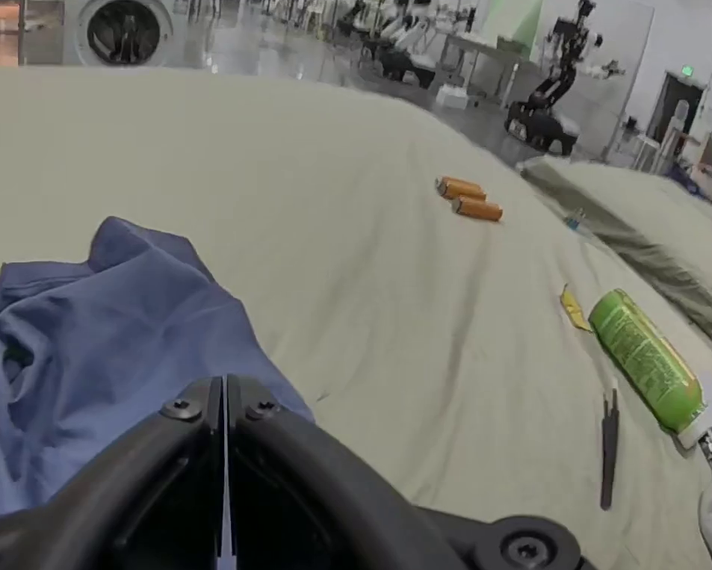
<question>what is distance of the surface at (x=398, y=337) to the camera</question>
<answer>approx. 33.6 centimeters</answer>
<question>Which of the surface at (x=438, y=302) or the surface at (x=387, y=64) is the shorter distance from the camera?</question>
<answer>the surface at (x=438, y=302)</answer>
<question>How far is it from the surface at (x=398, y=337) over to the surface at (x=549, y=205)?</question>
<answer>approx. 51.8 centimeters</answer>
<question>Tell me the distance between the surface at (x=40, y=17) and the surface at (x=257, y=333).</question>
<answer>approx. 609.0 centimeters</answer>
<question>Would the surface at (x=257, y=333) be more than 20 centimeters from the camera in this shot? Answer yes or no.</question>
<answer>yes</answer>
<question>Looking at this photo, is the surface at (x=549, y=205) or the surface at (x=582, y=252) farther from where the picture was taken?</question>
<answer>the surface at (x=549, y=205)</answer>
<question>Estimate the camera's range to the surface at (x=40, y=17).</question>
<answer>approx. 356.5 centimeters</answer>
